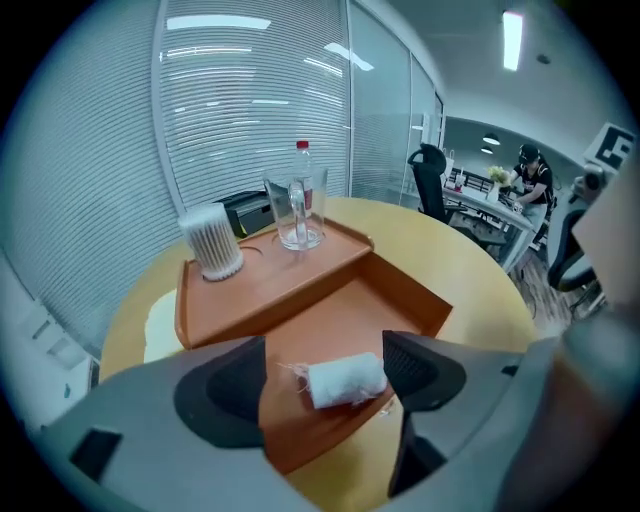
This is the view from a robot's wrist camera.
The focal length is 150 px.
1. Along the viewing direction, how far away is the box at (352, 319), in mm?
About 185 millimetres
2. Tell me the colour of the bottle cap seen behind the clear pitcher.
The bottle cap is red.
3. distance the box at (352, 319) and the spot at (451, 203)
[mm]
About 1610 millimetres
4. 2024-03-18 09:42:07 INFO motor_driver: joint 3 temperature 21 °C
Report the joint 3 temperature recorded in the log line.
21 °C
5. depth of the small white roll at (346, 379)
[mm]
About 102 millimetres
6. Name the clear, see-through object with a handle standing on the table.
It is a clear pitcher or mug.
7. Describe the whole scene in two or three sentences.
A gripper reaches over a round table that holds a tray, a clear pitcher, a bundle of cotton swabs and a white roll. Behind the table are glass partitions with blinds. On the right, a person in a cap stands at a desk in an office.
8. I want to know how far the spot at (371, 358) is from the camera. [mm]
About 117 millimetres
